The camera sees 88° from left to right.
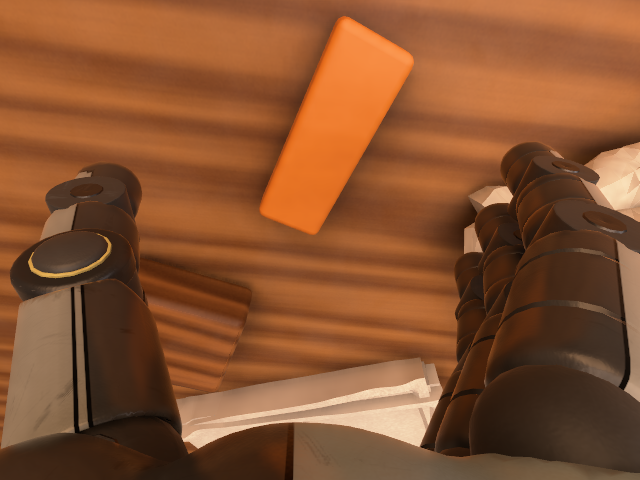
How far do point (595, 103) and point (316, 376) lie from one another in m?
0.38

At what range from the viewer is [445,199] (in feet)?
0.89

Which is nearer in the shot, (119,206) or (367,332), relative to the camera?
(119,206)

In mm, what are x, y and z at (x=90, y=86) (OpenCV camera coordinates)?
(-156, -104, 224)

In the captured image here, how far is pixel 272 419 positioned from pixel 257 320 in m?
0.14

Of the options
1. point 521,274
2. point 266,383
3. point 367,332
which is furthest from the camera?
point 266,383

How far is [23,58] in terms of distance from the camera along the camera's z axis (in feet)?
0.70

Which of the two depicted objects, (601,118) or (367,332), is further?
(367,332)

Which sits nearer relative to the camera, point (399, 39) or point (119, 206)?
point (119, 206)

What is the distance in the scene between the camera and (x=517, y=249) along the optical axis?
0.12 meters

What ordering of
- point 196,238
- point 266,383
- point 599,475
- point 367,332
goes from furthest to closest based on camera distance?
1. point 266,383
2. point 367,332
3. point 196,238
4. point 599,475

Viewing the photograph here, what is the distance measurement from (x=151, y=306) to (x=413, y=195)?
23.8cm

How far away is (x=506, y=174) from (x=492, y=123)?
0.12 metres

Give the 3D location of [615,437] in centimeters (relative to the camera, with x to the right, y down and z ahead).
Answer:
(3.5, 2.3, 3.9)

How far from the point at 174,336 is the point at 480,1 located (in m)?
0.34

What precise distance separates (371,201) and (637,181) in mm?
171

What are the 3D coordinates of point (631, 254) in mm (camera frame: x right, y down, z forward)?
(68, 3, 73)

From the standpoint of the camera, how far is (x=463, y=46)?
20.8 cm

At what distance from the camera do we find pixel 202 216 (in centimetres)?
28.5

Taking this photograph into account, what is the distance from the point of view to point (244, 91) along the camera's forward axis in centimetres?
22.5

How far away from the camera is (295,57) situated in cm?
21.3

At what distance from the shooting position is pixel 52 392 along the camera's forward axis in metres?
0.06

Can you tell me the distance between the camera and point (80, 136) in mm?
245
